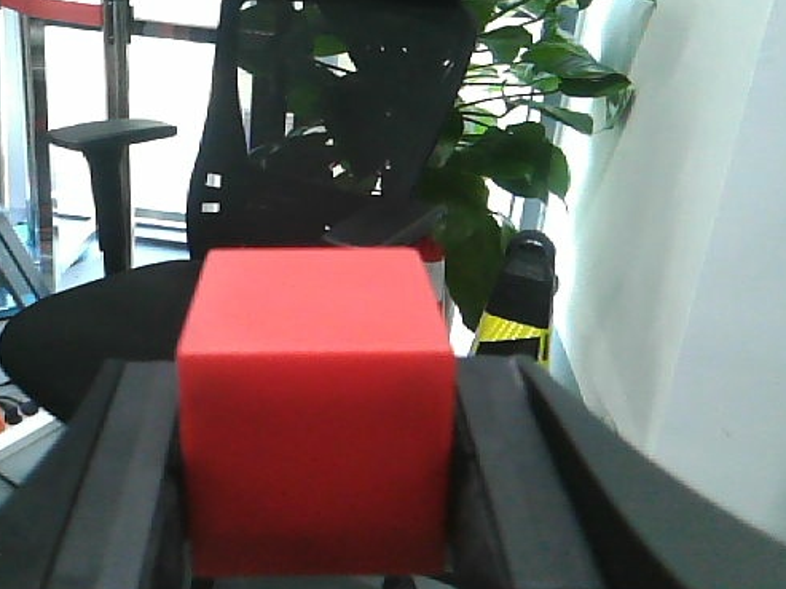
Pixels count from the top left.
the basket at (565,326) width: no basket visible
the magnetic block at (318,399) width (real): 3 cm
